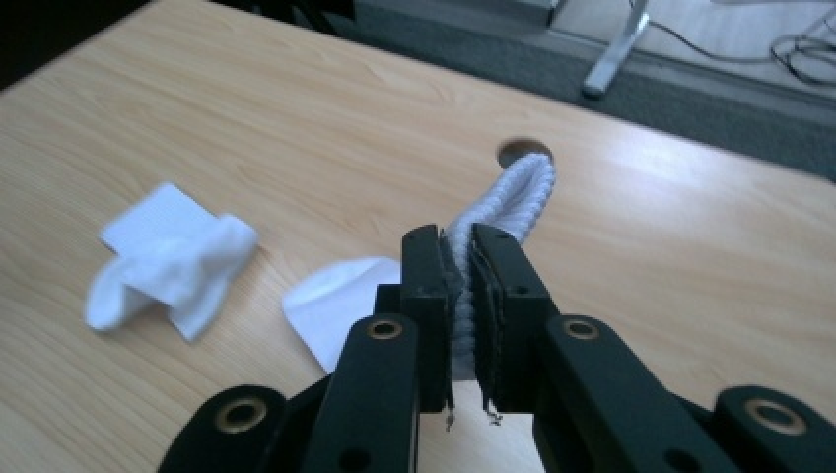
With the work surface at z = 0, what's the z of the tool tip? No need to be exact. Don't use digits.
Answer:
Nineteen centimetres.
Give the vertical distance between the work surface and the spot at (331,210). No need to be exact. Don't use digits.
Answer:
Zero centimetres.
